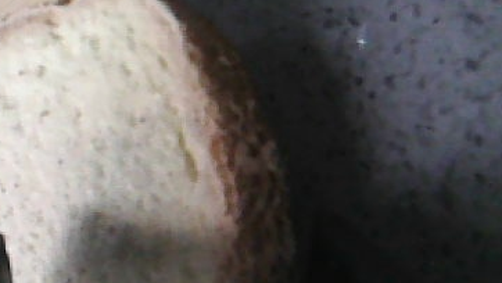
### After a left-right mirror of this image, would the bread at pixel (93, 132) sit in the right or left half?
Right.

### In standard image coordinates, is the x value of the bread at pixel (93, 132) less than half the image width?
Yes.

